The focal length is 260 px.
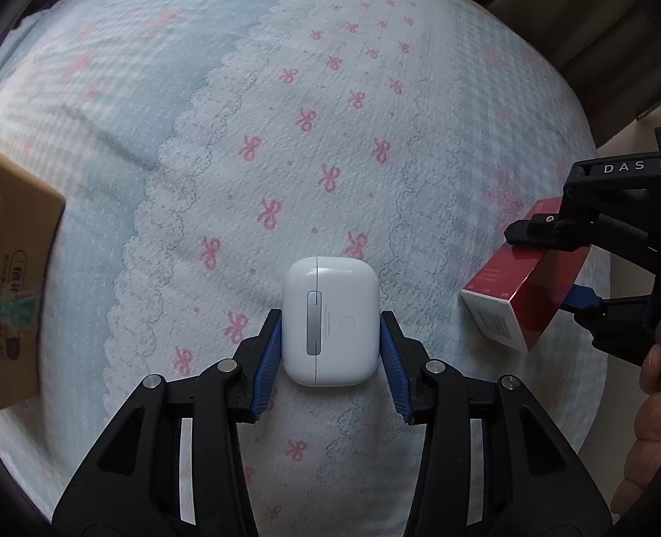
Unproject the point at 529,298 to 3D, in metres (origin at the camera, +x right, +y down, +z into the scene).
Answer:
(0.096, 0.016, 0.098)

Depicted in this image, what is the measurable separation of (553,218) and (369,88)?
0.133 meters

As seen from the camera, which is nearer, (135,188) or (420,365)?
(420,365)

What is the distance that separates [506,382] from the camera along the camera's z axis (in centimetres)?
6.4

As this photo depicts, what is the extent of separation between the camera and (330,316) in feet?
0.349

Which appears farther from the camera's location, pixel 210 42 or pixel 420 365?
pixel 210 42

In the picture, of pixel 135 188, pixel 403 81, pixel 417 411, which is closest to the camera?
pixel 417 411

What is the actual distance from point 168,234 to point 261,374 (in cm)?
8.6

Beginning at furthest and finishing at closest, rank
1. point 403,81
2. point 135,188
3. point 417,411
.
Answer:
point 403,81 > point 135,188 > point 417,411

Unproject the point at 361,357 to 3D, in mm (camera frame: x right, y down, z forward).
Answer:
(13, 37, 104)

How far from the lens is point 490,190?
145 mm

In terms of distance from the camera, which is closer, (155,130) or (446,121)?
(155,130)

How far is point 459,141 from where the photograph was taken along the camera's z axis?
0.145 metres

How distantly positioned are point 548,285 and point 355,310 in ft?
0.332

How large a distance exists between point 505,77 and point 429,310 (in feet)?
0.837

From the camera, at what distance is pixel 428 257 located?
13.4 cm

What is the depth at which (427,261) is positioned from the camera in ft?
0.437

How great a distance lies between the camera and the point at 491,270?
0.127m

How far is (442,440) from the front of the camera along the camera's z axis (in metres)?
0.049

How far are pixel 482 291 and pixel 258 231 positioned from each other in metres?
0.117

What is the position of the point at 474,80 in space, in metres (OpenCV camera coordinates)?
(0.126, -0.161, 0.157)

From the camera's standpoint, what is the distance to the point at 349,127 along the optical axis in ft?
0.433

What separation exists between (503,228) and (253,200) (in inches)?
6.11
